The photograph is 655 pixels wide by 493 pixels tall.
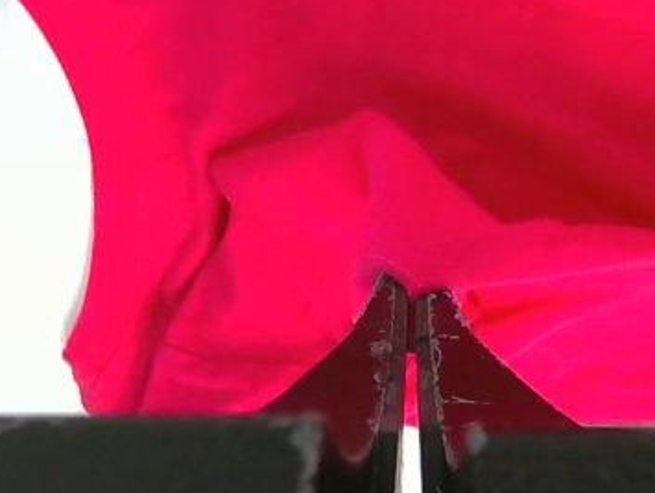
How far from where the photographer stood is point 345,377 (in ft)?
0.30

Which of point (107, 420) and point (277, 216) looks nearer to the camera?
point (107, 420)

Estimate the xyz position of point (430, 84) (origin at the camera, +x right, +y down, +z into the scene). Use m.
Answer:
(0.037, -0.058, 0.253)

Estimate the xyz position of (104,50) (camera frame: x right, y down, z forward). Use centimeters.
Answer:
(-7.8, -7.0, 26.3)

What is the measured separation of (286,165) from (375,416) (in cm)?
18.9

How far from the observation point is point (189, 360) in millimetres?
295

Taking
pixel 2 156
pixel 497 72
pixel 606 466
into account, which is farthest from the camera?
pixel 2 156

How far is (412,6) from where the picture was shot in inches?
9.54

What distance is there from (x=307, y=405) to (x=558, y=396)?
226mm

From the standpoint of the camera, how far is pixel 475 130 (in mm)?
256

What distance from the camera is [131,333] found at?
0.30 m

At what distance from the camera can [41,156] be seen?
0.28 meters

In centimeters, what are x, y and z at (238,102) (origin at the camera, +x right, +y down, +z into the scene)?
(-3.1, -5.2, 26.1)

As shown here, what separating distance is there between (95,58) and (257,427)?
0.25 metres

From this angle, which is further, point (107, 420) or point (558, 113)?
point (558, 113)

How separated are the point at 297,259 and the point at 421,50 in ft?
0.29

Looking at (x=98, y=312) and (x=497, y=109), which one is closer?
(x=497, y=109)

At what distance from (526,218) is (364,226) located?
0.06 metres

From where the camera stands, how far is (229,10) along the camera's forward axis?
0.829 ft

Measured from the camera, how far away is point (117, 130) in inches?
10.67

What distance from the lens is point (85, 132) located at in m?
0.27

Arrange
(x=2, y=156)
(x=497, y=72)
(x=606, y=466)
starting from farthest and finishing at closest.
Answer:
(x=2, y=156)
(x=497, y=72)
(x=606, y=466)

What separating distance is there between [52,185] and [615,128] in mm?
210
